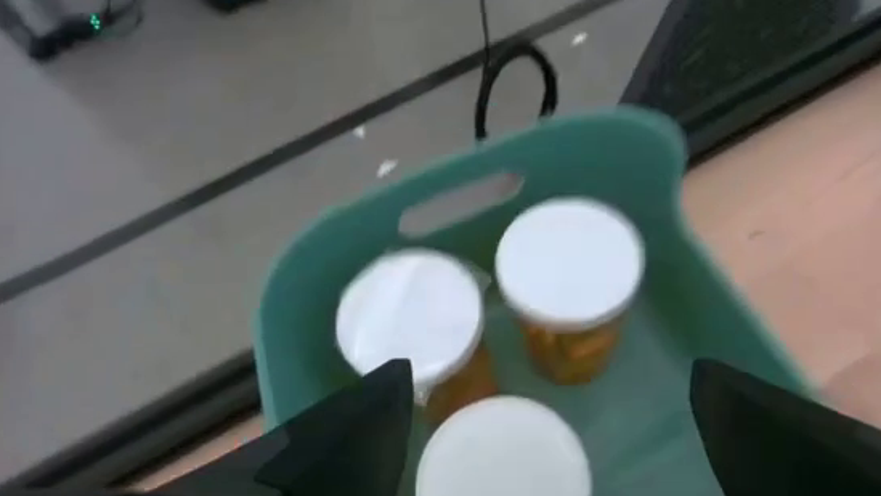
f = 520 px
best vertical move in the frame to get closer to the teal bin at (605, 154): up
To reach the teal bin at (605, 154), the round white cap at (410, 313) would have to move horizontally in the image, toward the right.
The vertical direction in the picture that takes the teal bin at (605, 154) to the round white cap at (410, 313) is down.
